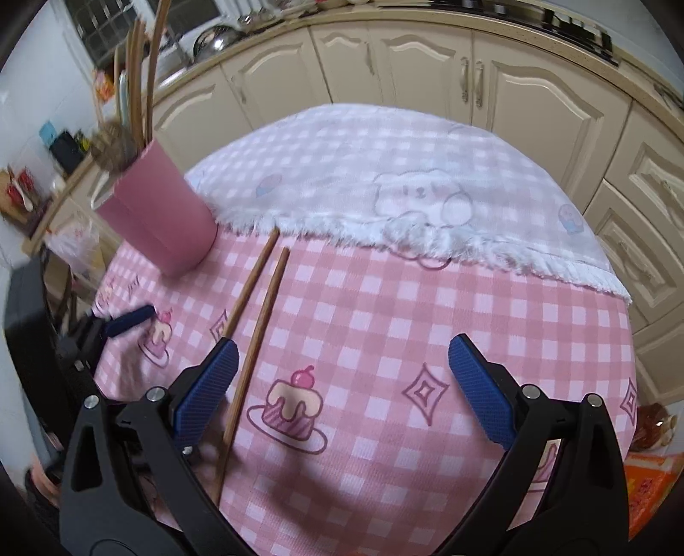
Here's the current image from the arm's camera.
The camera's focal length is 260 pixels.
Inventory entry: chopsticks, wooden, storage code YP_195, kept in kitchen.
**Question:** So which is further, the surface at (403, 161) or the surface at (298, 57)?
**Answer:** the surface at (298, 57)

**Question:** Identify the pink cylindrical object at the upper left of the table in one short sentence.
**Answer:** It is a pink holder with sticks and utensils standing in it.

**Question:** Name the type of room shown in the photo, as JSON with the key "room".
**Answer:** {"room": "kitchen"}

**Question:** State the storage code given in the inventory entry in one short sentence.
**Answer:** The storage code is YP_195.

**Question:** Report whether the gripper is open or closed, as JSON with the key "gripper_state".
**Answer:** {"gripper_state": "open"}

